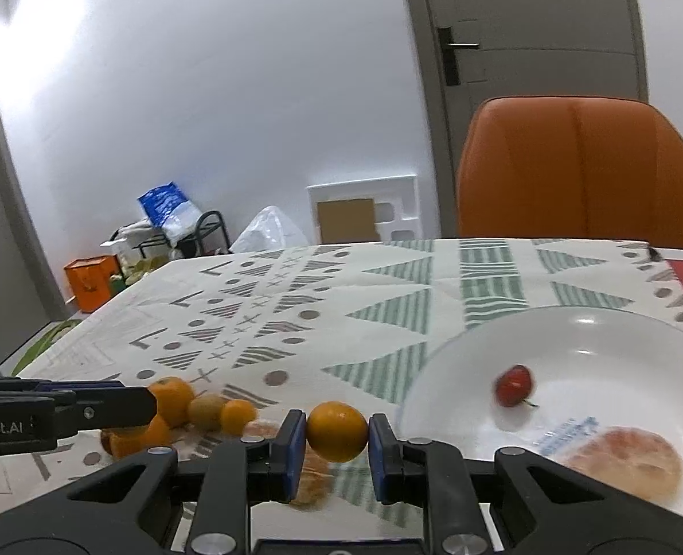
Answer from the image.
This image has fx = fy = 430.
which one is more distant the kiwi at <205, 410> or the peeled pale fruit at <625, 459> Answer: kiwi
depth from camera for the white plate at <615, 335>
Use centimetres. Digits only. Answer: 24.4
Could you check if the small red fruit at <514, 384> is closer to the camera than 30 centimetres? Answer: yes
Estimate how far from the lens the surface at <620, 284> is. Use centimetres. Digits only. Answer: 34.6
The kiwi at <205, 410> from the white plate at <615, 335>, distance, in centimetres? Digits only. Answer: 28.5
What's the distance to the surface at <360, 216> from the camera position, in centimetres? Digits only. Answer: 177.7
